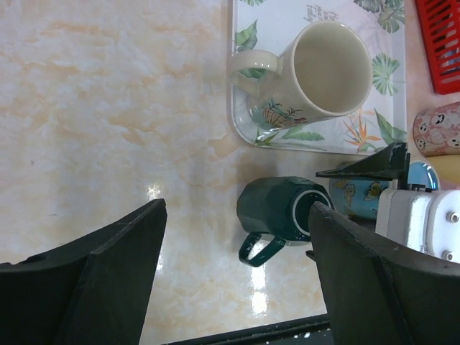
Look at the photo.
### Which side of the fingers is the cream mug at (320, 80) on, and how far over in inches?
right 3.9 inches

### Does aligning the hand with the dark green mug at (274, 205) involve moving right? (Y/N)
Y

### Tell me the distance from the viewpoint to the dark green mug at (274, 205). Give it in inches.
11.9 inches

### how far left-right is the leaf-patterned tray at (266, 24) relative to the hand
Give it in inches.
right 1.7 inches

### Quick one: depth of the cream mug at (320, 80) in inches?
12.9 inches

